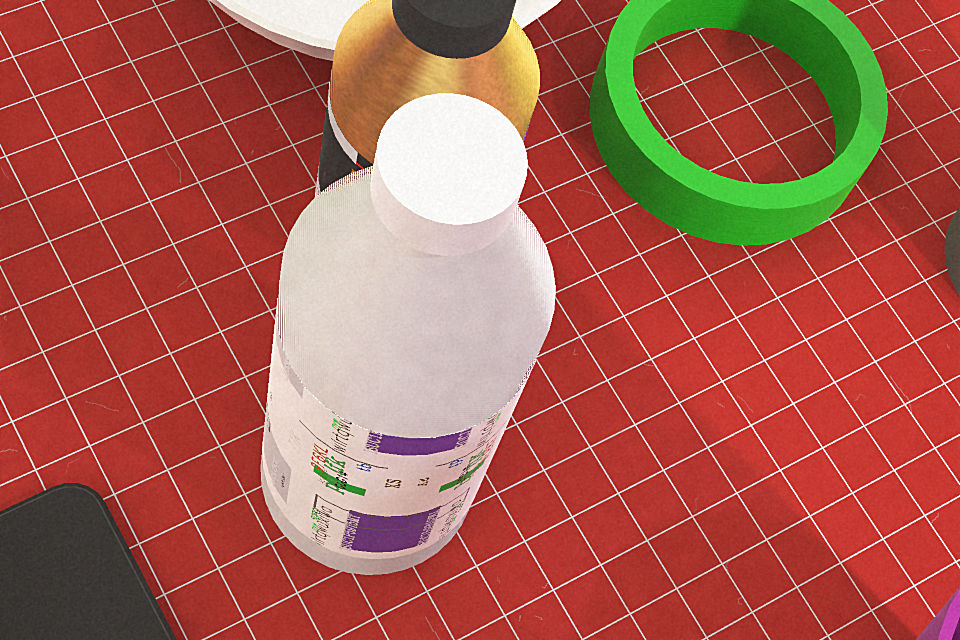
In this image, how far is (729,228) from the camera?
0.53 metres

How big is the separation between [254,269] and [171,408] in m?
0.05

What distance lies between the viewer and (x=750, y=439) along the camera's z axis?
507 millimetres

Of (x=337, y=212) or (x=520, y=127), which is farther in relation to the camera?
(x=520, y=127)

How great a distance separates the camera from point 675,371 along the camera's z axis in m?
0.51

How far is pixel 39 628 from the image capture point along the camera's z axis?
0.44m

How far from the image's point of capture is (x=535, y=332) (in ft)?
1.21

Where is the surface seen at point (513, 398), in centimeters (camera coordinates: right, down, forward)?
(0.8, 1.8, 38.6)

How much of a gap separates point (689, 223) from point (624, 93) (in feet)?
0.15

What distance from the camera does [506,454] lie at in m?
0.49

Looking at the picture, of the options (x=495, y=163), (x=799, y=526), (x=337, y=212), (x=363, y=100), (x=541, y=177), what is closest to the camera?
(x=495, y=163)

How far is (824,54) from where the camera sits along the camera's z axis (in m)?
0.56

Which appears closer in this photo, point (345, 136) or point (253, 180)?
point (345, 136)

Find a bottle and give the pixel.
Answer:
[403,339]

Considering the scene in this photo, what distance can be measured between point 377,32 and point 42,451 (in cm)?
15.6

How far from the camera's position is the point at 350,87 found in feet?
1.41

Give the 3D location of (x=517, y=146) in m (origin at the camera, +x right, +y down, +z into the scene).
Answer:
(0.007, -0.034, 0.331)

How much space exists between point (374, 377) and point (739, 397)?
0.19 meters
